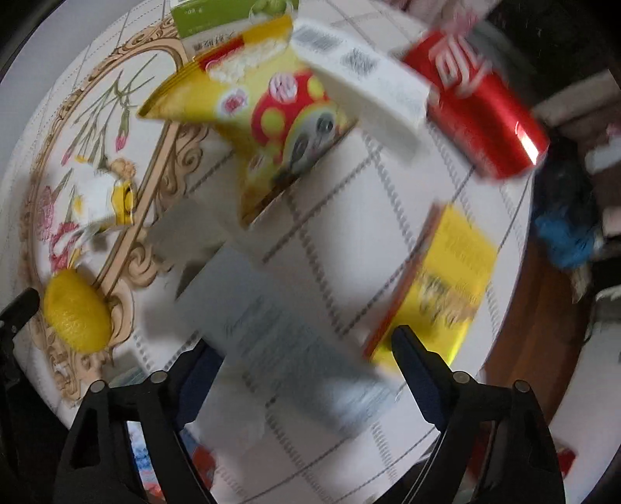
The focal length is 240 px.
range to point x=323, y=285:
5.2 in
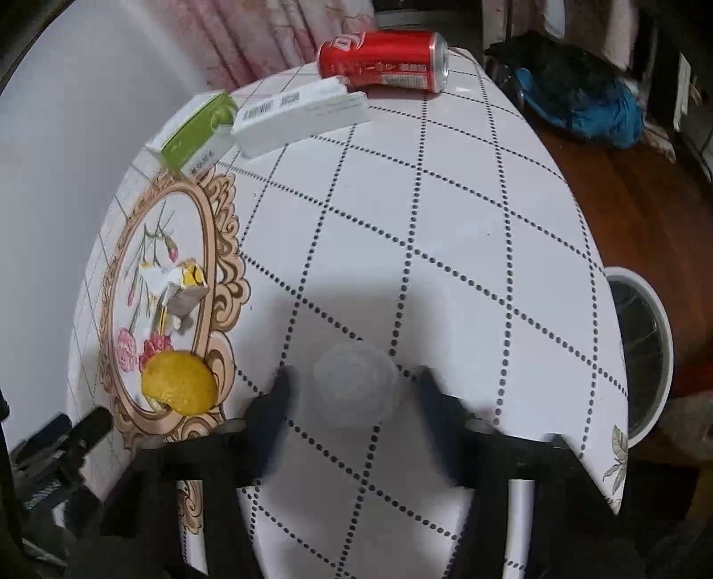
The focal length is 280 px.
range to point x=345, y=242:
5.9 in
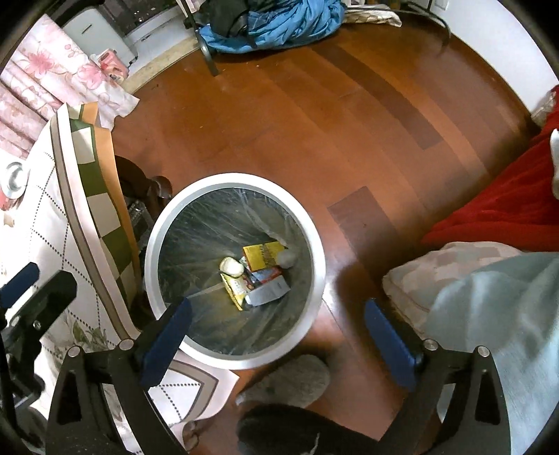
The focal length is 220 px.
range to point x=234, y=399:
17.9 in
